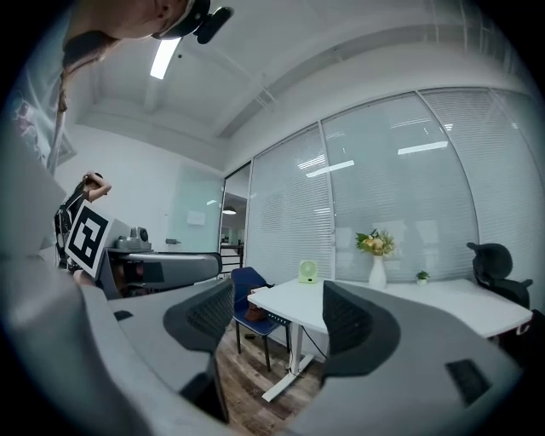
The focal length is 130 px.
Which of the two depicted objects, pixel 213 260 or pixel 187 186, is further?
pixel 187 186

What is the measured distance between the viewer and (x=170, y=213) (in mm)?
1651

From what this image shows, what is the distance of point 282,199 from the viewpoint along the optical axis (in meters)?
1.348

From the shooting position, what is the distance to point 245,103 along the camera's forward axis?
1.731 meters

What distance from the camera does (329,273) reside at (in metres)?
0.898

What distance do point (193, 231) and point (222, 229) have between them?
20.90 inches

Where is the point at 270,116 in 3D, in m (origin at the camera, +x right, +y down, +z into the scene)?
(-0.091, -1.703, 1.770)

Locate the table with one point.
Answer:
(451, 298)

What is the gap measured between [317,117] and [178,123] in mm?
2532

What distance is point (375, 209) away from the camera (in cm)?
76.5

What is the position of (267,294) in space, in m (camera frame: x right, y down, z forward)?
(-0.043, 0.392, 0.619)

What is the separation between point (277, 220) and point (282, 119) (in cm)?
145.6

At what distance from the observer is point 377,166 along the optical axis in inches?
30.31

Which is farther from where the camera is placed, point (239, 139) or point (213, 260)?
point (239, 139)

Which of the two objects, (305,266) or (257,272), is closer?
(305,266)

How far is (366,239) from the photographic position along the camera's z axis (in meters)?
0.633

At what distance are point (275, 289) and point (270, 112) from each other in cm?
247.3

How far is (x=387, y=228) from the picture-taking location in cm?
69.5
